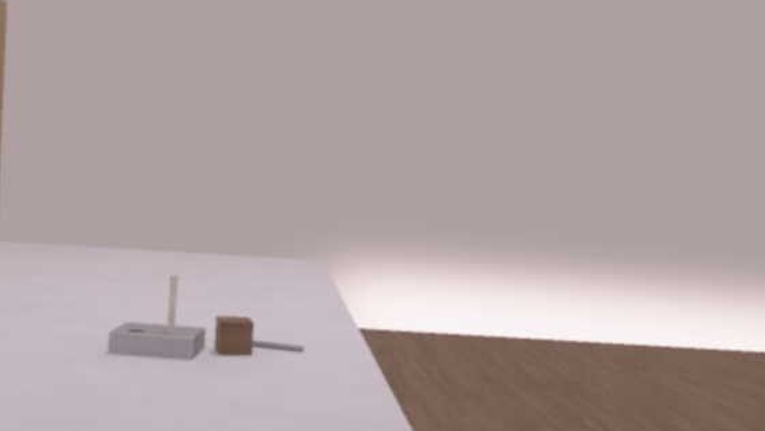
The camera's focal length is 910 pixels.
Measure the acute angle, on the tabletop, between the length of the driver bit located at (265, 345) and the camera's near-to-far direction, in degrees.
79
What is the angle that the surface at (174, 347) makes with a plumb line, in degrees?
0
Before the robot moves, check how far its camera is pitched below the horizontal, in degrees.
2
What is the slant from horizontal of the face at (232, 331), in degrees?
90
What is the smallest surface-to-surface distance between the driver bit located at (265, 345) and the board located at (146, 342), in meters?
0.04
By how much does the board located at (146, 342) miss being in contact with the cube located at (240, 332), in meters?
0.01
